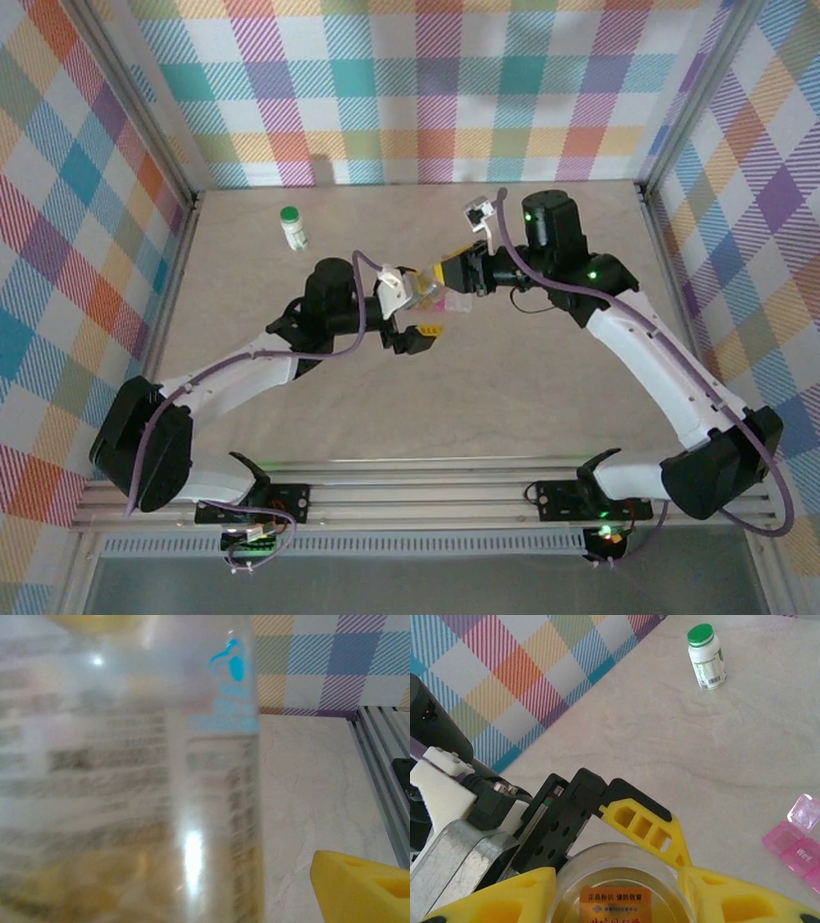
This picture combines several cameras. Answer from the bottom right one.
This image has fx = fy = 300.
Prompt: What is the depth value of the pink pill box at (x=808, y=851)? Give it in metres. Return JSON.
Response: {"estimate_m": 0.331}

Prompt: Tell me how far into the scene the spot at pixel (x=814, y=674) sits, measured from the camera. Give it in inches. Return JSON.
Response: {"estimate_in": 18.7}

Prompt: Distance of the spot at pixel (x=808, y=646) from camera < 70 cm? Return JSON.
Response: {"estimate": true}

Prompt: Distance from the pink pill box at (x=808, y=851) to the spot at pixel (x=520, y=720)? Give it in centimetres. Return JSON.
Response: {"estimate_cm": 64.3}

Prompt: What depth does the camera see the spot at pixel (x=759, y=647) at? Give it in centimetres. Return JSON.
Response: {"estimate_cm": 55.4}

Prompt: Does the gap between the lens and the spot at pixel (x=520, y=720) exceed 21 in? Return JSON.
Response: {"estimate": true}

